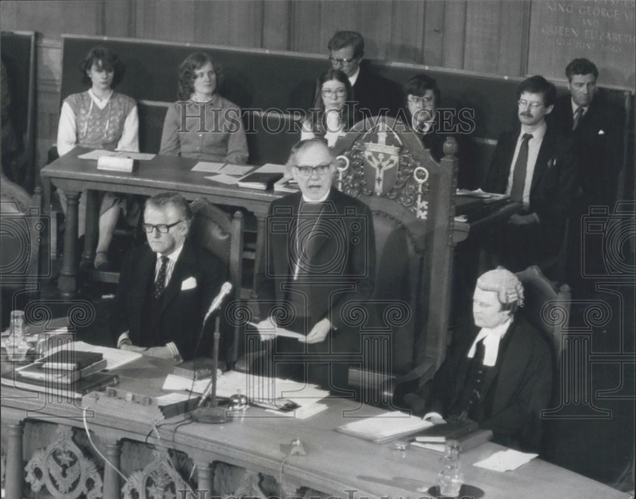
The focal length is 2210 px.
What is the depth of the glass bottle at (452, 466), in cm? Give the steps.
Opposite edges: (454, 440), (450, 498)
Real size ~ 15.6 cm
Size in the image = sqrt((454 - 450)**2 + (498 - 440)**2) = 58 px
Depth = focal length * real size / size in the image = 2210 * 15.6 / 58 = 594.4 cm
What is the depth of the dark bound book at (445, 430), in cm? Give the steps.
Opposite edges: (412, 440), (478, 425)
Real size ~ 19.9 cm
Size in the image = sqrt((478 - 412)**2 + (440 - 425)**2) = 68 px
Depth = focal length * real size / size in the image = 2210 * 19.9 / 68 = 646.8 cm
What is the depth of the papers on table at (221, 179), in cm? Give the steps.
Opposite edges: (207, 176), (237, 182)
Real size ~ 14.7 cm
Size in the image = sqrt((237 - 207)**2 + (182 - 176)**2) = 31 px
Depth = focal length * real size / size in the image = 2210 * 14.7 / 31 = 1048.0 cm
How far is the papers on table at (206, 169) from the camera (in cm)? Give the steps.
Opposite edges: (191, 170), (226, 164)
Real size ~ 17.4 cm
Size in the image = sqrt((226 - 191)**2 + (170 - 164)**2) = 36 px
Depth = focal length * real size / size in the image = 2210 * 17.4 / 36 = 1068.2 cm
